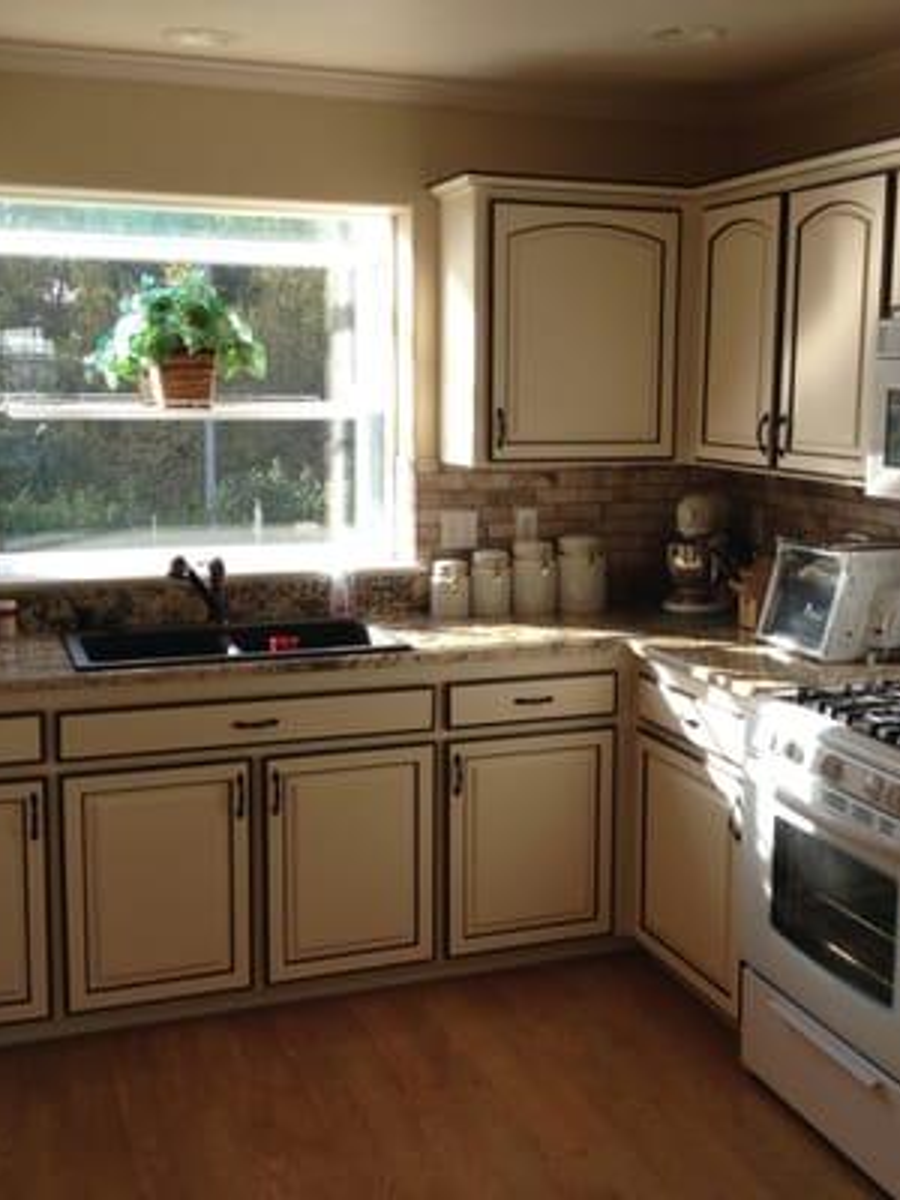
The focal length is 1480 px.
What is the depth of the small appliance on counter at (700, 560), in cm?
437.9
